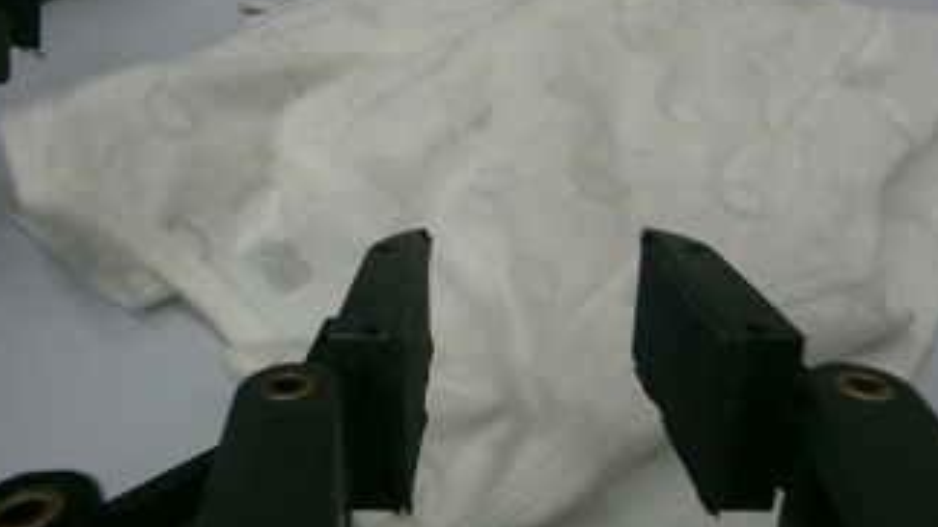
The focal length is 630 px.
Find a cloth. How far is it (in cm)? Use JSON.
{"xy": [620, 108], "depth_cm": 21.8}
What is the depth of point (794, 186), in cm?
18.5
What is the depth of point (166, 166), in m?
0.202
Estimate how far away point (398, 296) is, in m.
0.082
